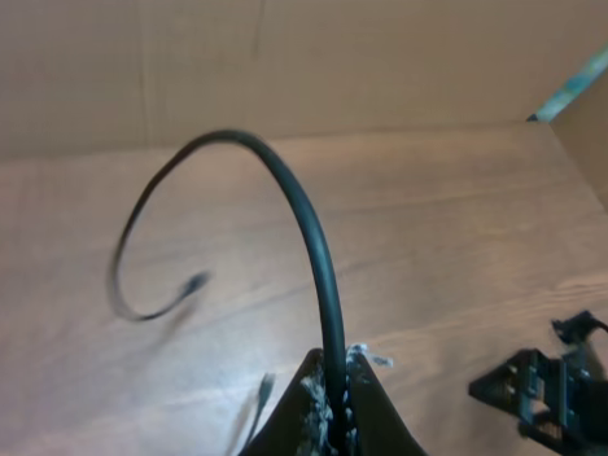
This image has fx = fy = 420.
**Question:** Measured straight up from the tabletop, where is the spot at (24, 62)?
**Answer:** Approximately 15.9 cm.

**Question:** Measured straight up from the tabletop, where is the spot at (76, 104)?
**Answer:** Approximately 9.2 cm.

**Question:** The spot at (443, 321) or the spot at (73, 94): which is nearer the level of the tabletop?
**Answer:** The spot at (443, 321).

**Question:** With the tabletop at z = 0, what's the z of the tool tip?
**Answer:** Approximately 47.7 cm.

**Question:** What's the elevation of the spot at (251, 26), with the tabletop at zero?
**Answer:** Approximately 21.8 cm.

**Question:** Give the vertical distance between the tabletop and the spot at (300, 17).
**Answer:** Approximately 23.7 cm.

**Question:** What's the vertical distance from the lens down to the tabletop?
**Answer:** Approximately 57.2 cm.

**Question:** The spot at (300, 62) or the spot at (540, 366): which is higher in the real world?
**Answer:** The spot at (540, 366).

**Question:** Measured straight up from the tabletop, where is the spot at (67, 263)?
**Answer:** Approximately 0.0 cm.

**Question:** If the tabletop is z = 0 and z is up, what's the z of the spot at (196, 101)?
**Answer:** Approximately 9.0 cm.

